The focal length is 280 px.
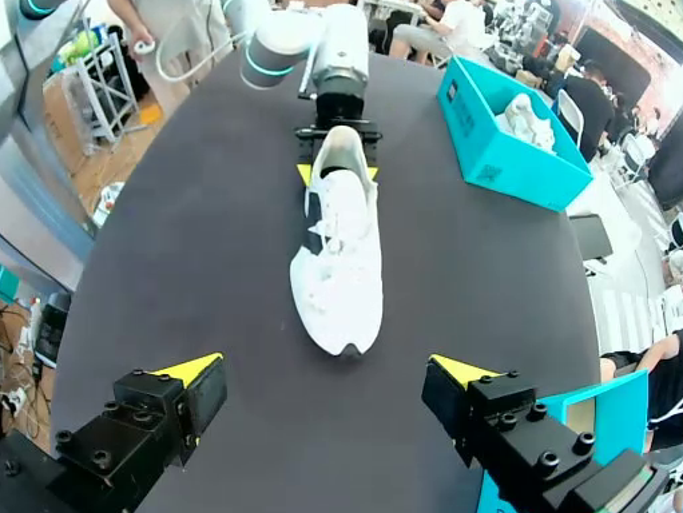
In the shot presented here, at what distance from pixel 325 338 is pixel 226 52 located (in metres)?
1.065

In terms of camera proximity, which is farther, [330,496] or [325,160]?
[325,160]

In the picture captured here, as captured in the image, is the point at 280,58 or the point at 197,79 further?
the point at 197,79

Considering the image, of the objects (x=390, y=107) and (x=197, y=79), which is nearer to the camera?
(x=390, y=107)

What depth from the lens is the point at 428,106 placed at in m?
0.632

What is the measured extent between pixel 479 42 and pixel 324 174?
2.262m

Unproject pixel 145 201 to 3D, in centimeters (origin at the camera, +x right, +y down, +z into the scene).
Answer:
(-33.3, -9.6, 38.8)

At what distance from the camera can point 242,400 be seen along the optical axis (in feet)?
0.939

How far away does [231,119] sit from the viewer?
0.506 meters

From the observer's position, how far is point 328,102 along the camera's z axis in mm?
351

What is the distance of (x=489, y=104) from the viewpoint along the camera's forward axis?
0.667m

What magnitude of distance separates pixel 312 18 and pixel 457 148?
1.293 feet

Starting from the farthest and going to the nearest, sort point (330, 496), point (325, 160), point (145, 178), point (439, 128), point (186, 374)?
point (439, 128) > point (145, 178) > point (325, 160) > point (330, 496) > point (186, 374)

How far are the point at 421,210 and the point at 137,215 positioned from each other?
1.571 feet

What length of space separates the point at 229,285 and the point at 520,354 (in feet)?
1.465

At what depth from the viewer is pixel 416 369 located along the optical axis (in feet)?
1.093

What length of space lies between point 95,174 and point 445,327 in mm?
2102

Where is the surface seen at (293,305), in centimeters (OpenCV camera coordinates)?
(-6.1, 6.2, 35.0)

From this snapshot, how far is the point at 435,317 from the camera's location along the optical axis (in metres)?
0.370

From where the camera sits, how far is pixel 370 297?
1.001ft

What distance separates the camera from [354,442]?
28.1 cm

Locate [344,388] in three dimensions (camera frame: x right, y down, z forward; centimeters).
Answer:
(0.5, 15.8, 31.2)

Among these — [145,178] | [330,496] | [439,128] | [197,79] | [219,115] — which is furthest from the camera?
[197,79]
